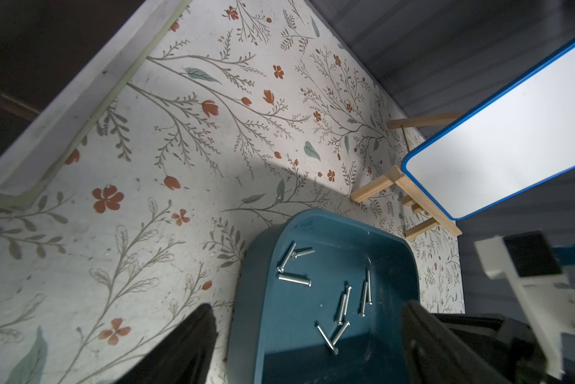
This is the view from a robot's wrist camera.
The wooden easel @ (414, 192) sits on which side of the fingers, left or right? The answer is right.
how far left or right do the fingers have to go to be in line with the thin screw @ (288, 256) About 0.02 m to the left, I think.
How far must the end effector move forward until its tips are level with the thin screw @ (288, 256)? 0.11 m from the fingertips.
